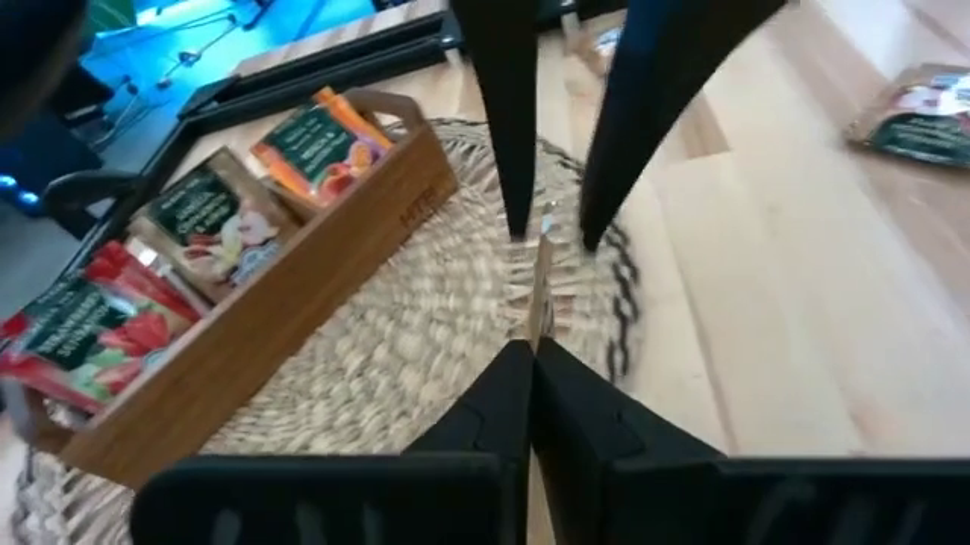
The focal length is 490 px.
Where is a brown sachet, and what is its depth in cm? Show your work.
Pixel: (217, 226)
Endpoints: (172, 266), (260, 184)
Size in pixels = √((260 − 172)² + (266 − 184)²) = 120 px
Physical size ≈ 6.6 cm
Depth = focal length × physical size ÷ size in pixels = 490 × 6.6 ÷ 120 = 26.9 cm
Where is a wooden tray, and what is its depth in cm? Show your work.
Pixel: (153, 429)
Endpoints: (55, 455), (434, 134)
Size in pixels = √((434 − 55)² + (455 − 134)²) = 497 px
Physical size ≈ 23.7 cm
Depth = focal length × physical size ÷ size in pixels = 490 × 23.7 ÷ 497 = 23.4 cm
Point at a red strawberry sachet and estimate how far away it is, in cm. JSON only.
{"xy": [96, 330], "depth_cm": 24.4}
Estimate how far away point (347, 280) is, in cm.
28.3
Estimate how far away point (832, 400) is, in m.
0.18
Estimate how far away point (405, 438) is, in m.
0.22
